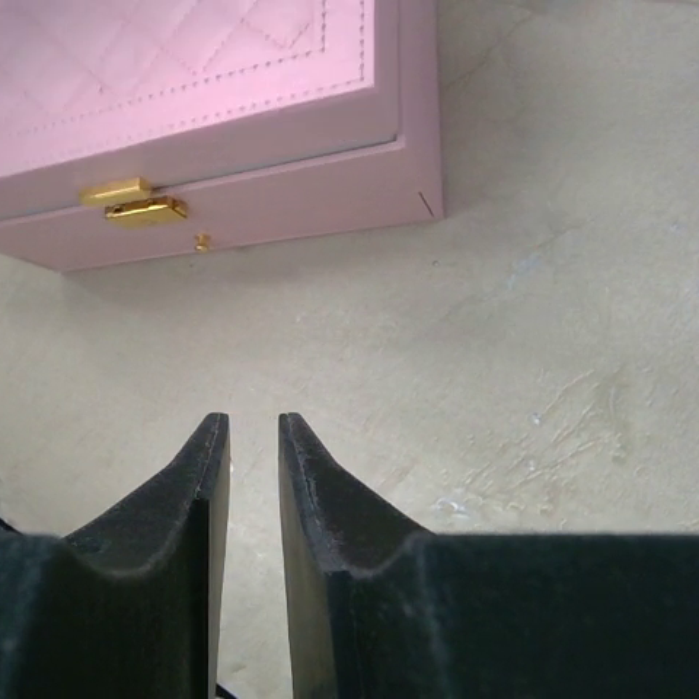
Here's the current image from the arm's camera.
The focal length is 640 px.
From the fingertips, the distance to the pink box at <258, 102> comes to 12 centimetres.
